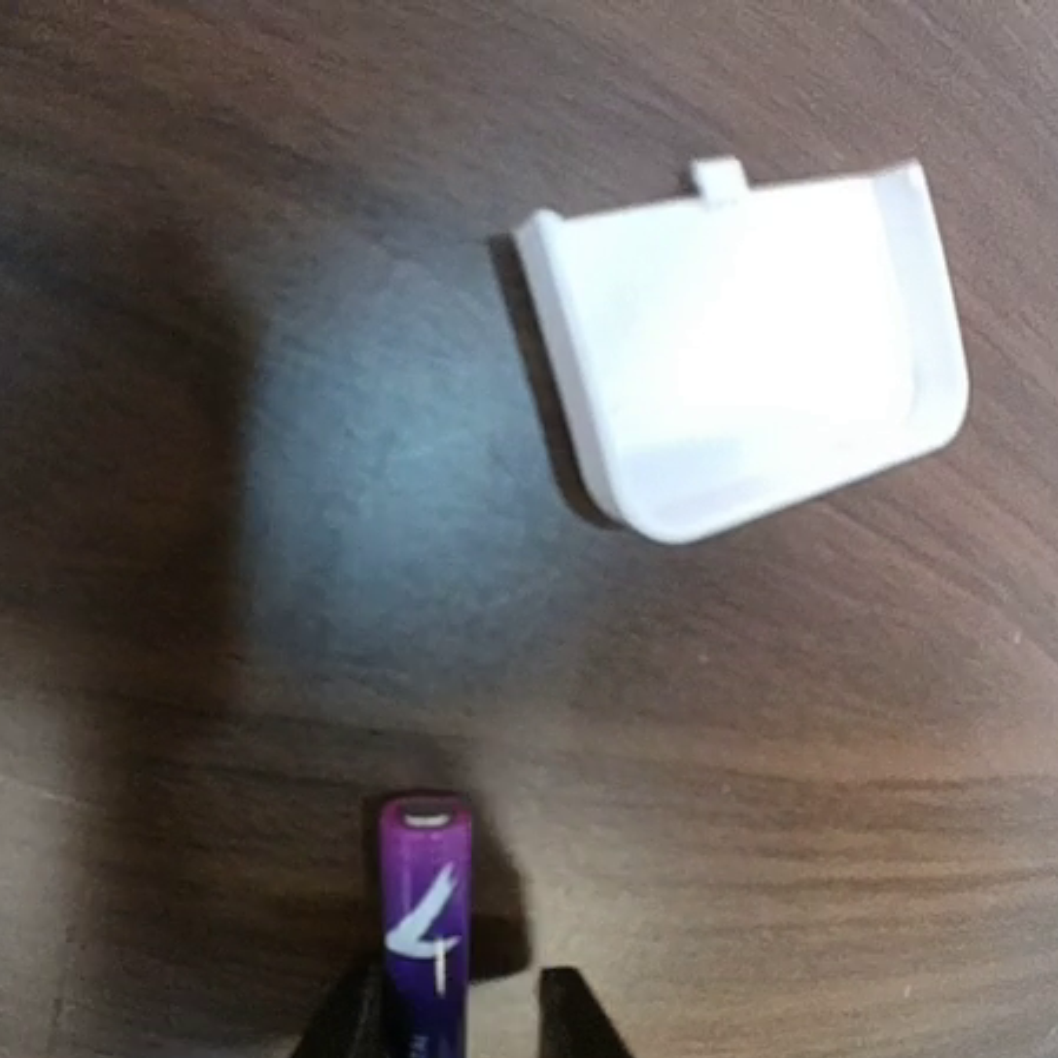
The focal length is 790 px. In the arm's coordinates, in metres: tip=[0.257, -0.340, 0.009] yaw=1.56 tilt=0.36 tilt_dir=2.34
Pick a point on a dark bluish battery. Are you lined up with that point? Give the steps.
Dark bluish battery: pixel (425, 825)
Spot straight below the gripper: (462, 1001)
Error right in the picture ≈ -0.005 m
Error up in the picture ≈ 0.027 m
Picture right, in the arm's axes = (cos(yaw), sin(yaw)) = (cos(1.56), sin(1.56)) = (0.011, 1.000)
Picture up, in the arm's axes = (-sin(yaw), cos(yaw)) = (-1.000, 0.011)
Move = error right * picture right + error up * picture up = -0.005 * (0.011, 1.000) + 0.027 * (-1.000, 0.011) = (-0.027, -0.005) m
New position = tip + move = (0.257, -0.340) + (-0.027, -0.005) = (0.230, -0.345) m
Distance to move = sqrt((-0.027)^2 + (-0.005)^2) = 0.027 m
Lined up (within 0.02 m)? 0.027 >= 0.02, so no
